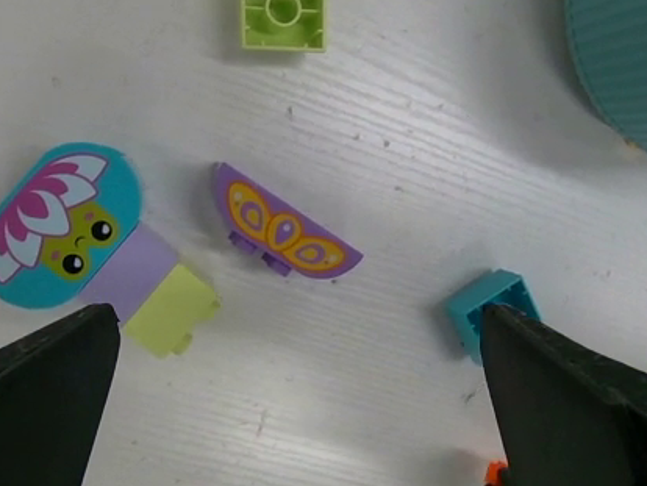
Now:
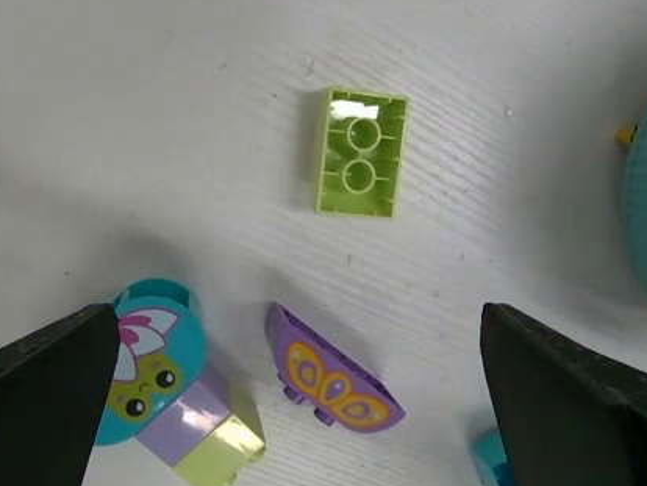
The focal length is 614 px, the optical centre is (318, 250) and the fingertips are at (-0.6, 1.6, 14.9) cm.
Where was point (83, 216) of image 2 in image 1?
[3, 87]
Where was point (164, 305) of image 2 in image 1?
[91, 150]
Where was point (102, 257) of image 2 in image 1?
[29, 125]
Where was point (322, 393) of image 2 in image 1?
[271, 236]
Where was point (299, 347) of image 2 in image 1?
[240, 188]
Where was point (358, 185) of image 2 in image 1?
[284, 17]
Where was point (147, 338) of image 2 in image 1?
[77, 187]
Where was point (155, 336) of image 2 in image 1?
[85, 184]
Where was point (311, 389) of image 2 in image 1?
[259, 233]
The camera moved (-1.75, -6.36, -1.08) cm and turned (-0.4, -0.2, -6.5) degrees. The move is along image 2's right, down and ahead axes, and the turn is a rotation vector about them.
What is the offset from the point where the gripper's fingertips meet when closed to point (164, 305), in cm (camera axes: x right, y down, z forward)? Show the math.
Same point in image 1: (91, 150)
Lens distortion: small
Without the rotation = (91, 150) rotated by (0.4, 0.2, 6.5) degrees = (106, 121)
Disparity in y = 121 − 305 = -184 px
Pixels from centre = 121 − 250 = -129 px
Depth = (focal length × move down − pixels from centre × move ahead) / disparity = (614 × (-6.36) − (-129) × (-1.08)) / (-184) = (-3905.04 − 139.32) / (-184) = -4044.36 / (-184) = 22.0 cm
Right of the camera = (x − centre x) × depth / focal length = (164 − 318) × 22.0 / 614 = -5.5 cm
Down from the camera = (y − centre y) × depth / focal length = (305 − 250) × 22.0 / 614 = 2.0 cm
Offset = (right, down, depth) − fingertips = (-5.5, 2.0, 22.0) − (-0.6, 1.6, 14.9) = (-4.9, 0.4, 7.1) cm
Between the fingers? no
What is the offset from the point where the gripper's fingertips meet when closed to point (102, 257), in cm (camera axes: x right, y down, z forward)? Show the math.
Same point in image 1: (29, 125)
Lens distortion: small
Without the rotation = (29, 125) rotated by (0.4, 0.2, 6.5) degrees = (47, 89)
Disparity in y = 89 − 257 = -168 px
Pixels from centre = 89 − 250 = -161 px
Depth = (focal length × move down − pixels from centre × move ahead) / disparity = (614 × (-6.36) − (-161) × (-1.08)) / (-168) = (-3905.04 − 173.88) / (-168) = -4078.92 / (-168) = 24.3 cm
Right of the camera = (x − centre x) × depth / focal length = (102 − 318) × 24.3 / 614 = -8.5 cm
Down from the camera = (y − centre y) × depth / focal length = (257 − 250) × 24.3 / 614 = 0.3 cm
Offset = (right, down, depth) − fingertips = (-8.5, 0.3, 24.3) − (-0.6, 1.6, 14.9) = (-7.9, -1.3, 9.4) cm
Between the fingers? no
